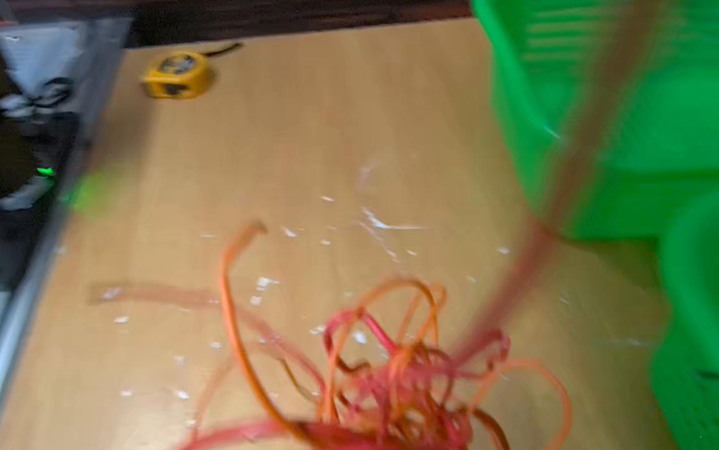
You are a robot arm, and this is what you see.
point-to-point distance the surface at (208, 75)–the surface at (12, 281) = 28 centimetres
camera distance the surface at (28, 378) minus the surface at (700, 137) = -15 centimetres
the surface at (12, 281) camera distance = 30 centimetres
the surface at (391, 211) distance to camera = 35 centimetres
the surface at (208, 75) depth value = 48 centimetres
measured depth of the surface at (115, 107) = 46 centimetres
